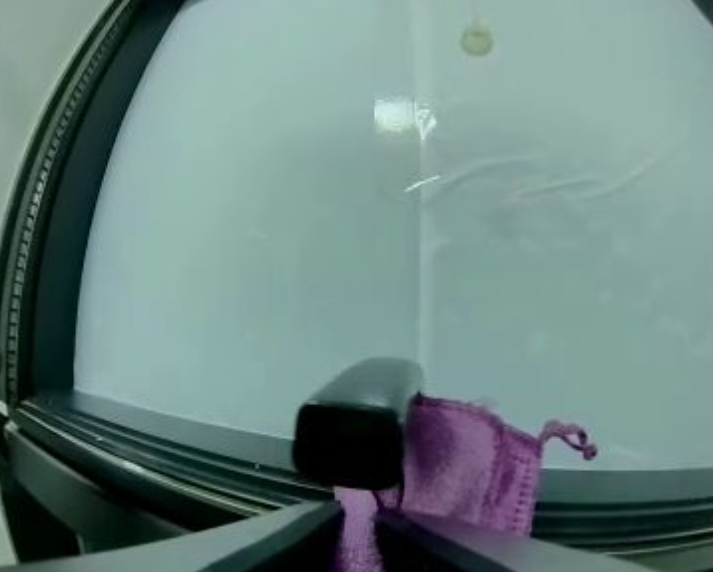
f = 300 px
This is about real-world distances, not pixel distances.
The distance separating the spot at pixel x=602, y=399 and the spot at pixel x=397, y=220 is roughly 186 mm.
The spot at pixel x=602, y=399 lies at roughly 150 mm from the camera.
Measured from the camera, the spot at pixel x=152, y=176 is 313 mm away.
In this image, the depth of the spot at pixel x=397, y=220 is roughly 217 mm.
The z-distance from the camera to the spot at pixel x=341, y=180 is 238 mm.
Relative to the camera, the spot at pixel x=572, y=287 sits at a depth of 175 mm.
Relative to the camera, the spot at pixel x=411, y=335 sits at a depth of 194 mm.
